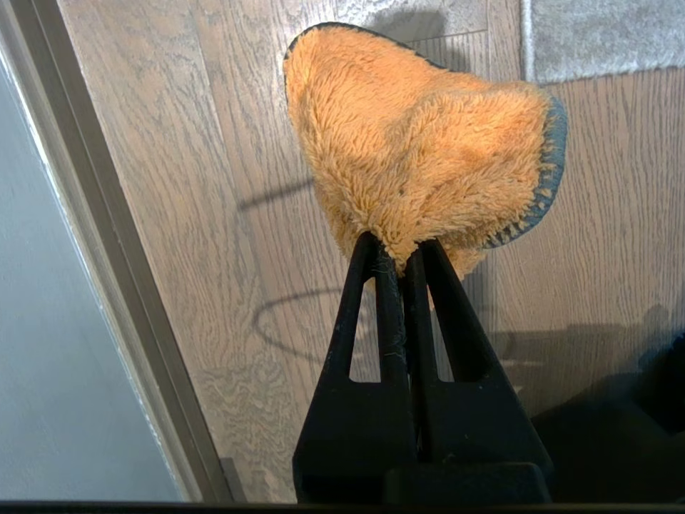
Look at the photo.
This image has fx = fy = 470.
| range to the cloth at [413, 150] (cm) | 13.2 |
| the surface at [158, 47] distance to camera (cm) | 42.3 |
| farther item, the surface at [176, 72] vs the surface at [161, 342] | surface at [161, 342] |
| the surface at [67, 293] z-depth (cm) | 41.0 |
